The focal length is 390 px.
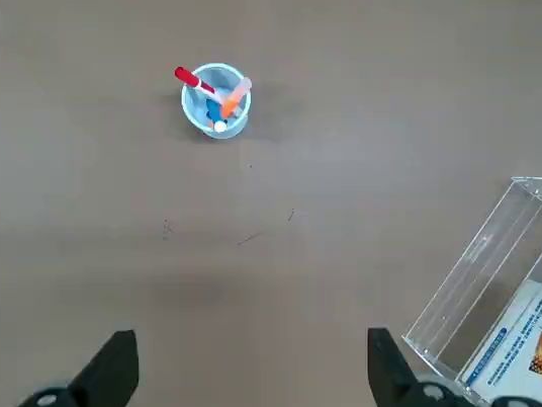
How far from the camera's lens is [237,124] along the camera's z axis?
515 mm

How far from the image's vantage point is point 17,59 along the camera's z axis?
0.602 m

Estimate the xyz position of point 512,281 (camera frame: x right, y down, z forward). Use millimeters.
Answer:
(388, 126, 621)

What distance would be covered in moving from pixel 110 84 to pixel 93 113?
5.3cm

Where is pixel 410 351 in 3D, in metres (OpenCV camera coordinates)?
(0.222, 0.236, 0.624)

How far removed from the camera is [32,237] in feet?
2.001

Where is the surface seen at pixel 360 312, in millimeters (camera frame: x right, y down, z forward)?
(142, 172, 622)

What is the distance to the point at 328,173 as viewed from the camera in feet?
2.016

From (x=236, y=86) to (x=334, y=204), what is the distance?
0.233m

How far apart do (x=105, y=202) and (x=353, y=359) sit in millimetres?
461

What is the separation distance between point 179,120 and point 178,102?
2.8 centimetres

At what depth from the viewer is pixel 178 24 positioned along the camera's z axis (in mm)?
604

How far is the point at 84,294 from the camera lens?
2.013 feet

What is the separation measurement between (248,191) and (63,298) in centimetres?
33.1

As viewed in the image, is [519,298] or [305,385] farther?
[305,385]

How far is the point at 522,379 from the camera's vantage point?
473 mm

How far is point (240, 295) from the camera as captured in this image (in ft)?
2.027

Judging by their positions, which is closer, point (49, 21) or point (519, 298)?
point (519, 298)

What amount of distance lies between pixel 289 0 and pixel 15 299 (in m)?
0.632

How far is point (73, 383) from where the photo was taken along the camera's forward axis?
11.1 cm
